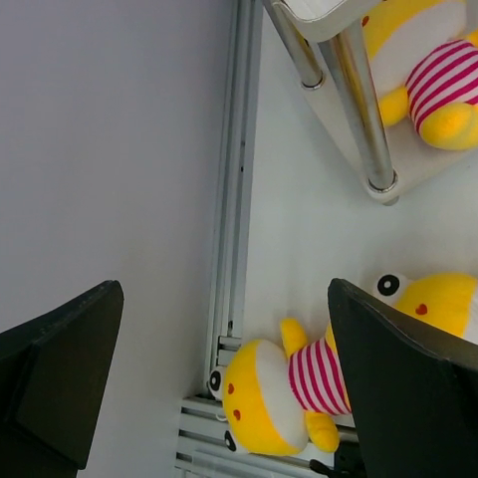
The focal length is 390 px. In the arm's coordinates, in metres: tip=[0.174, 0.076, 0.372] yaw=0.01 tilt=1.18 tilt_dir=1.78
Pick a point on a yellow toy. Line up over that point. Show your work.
Yellow toy: pixel (281, 397)
Where the gripper would land: (364, 327)
Gap right in the image ≈ -0.081 m
Gap up in the image ≈ -0.074 m
Image right, in the arm's axes = (cos(yaw), sin(yaw)) = (cos(0.01), sin(0.01)) = (1.000, 0.010)
Image up, in the arm's axes = (-sin(yaw), cos(yaw)) = (-0.010, 1.000)
Move = gap right · image right + gap up · image up = -0.081 · (1.000, 0.010) + (-0.074) · (-0.010, 1.000) = (-0.080, -0.075) m
Target = tip + move = (0.174, 0.076) + (-0.080, -0.075) = (0.094, 0.001) m
Distance to move = √((-0.080)² + (-0.075)²) = 0.110 m
Lined up to begin with (within 0.02 m)? 0.110 ≥ 0.02, so no
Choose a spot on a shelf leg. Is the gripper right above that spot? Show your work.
Shelf leg: pixel (346, 55)
Where the gripper would land: (364, 327)
Gap right in the image ≈ 0.046 m, after correcting for the viewing angle (in raw pixels, the point is left of the landing spot)
Gap up in the image ≈ 0.135 m
Image right, in the arm's axes = (cos(yaw), sin(yaw)) = (cos(0.01), sin(0.01)) = (1.000, 0.010)
Image up, in the arm's axes = (-sin(yaw), cos(yaw)) = (-0.010, 1.000)
Move = gap right · image right + gap up · image up = 0.046 · (1.000, 0.010) + 0.135 · (-0.010, 1.000) = (0.045, 0.135) m
Target = tip + move = (0.174, 0.076) + (0.045, 0.135) = (0.219, 0.211) m
Distance to move = √(0.045² + 0.135²) = 0.142 m
Lined up (within 0.02 m)? 0.142 ≥ 0.02, so no
